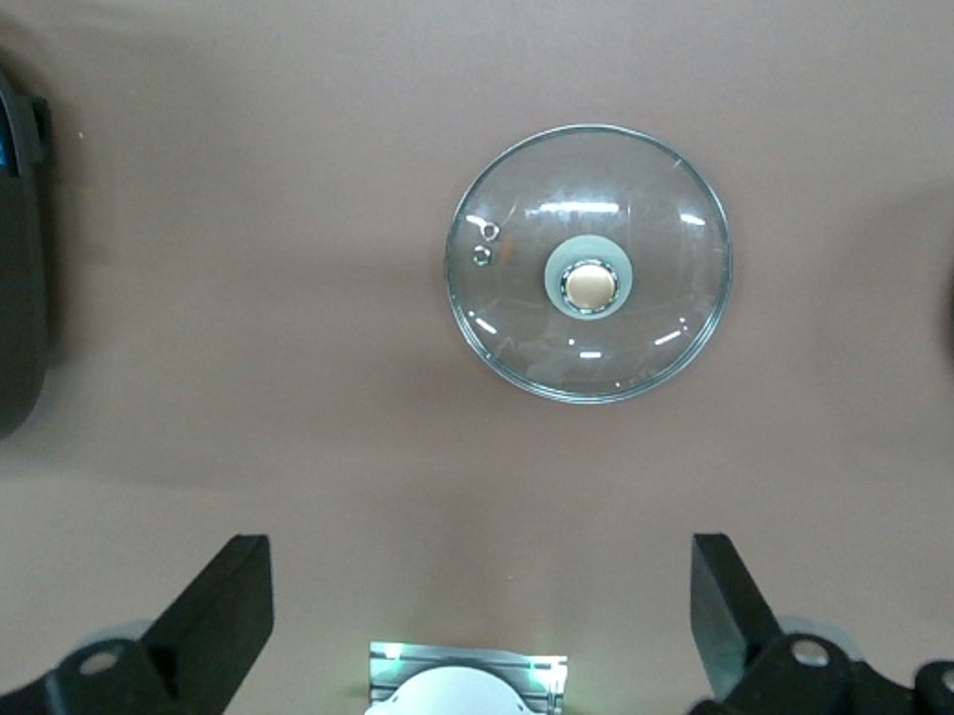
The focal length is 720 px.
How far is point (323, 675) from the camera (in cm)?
70.8
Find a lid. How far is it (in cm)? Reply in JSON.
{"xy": [590, 249], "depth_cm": 58.3}
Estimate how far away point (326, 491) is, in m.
0.655
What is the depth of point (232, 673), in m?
0.130
